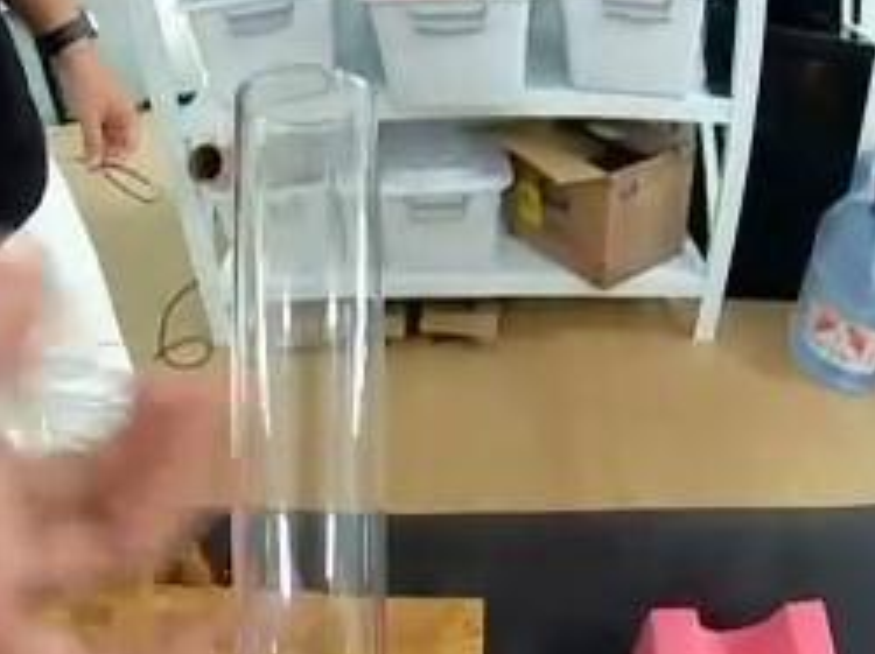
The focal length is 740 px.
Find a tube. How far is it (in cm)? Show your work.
Pixel: (302, 299)
Edge pixels: (239, 629), (383, 629)
Span in pixels = 383 - 239 = 144 px
True span ≈ 2.3 cm
Depth = focal length × true span / span in pixels = 740 × 2.3 / 144 = 11.8 cm
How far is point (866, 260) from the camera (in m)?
1.176
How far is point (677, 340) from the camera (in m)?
1.552
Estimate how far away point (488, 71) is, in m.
1.131
